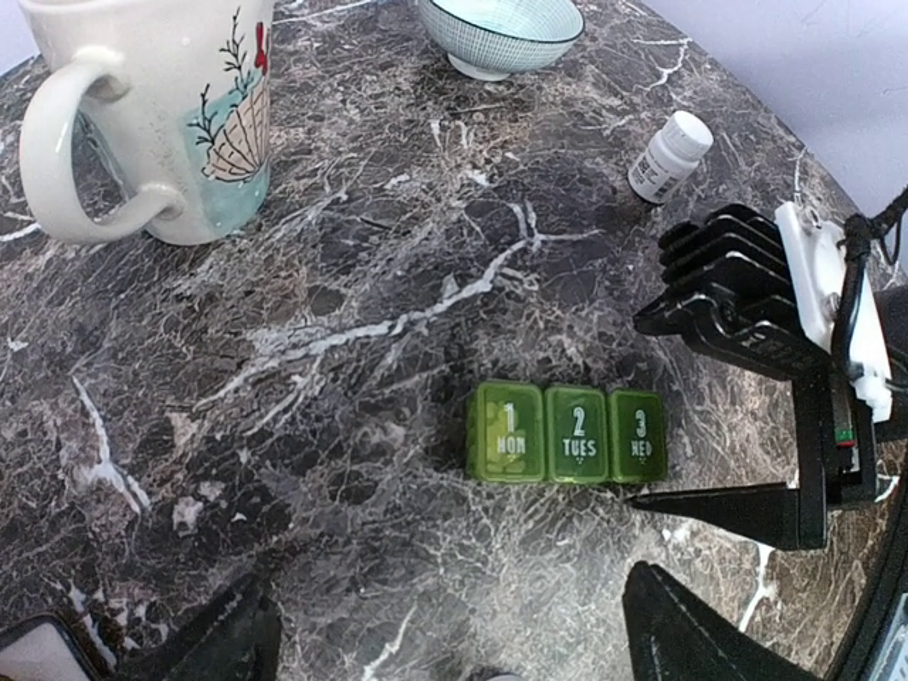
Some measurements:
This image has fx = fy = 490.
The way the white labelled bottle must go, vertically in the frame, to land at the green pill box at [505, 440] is down.
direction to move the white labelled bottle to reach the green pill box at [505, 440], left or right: left
